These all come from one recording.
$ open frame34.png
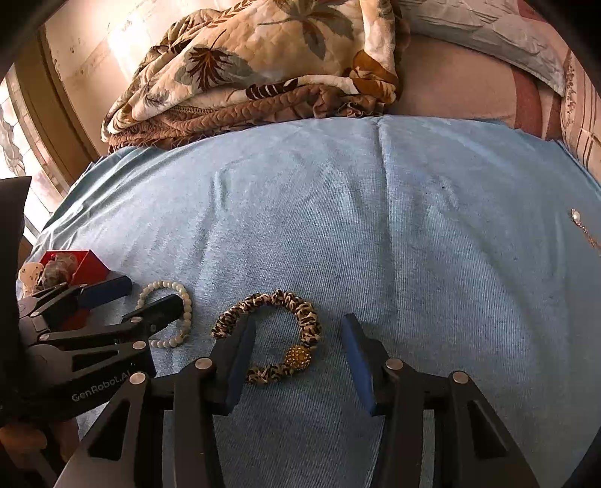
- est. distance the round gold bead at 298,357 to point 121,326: 3.8 inches
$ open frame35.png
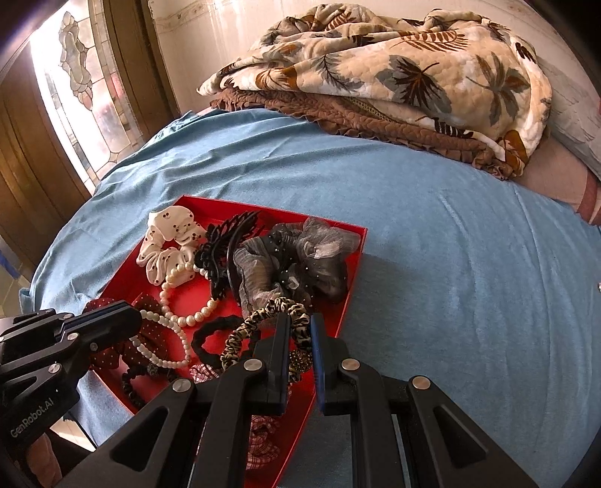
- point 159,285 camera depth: 8.5 inches
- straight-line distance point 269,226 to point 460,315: 8.6 inches
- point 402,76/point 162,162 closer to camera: Point 402,76
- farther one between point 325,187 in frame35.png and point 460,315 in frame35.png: Point 325,187 in frame35.png
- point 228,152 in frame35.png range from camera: 15.7 inches
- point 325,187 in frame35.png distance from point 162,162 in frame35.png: 15.1 inches
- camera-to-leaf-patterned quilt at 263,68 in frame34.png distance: 10.0 inches
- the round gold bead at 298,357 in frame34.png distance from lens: 4.2 inches
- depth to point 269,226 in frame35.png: 9.7 inches
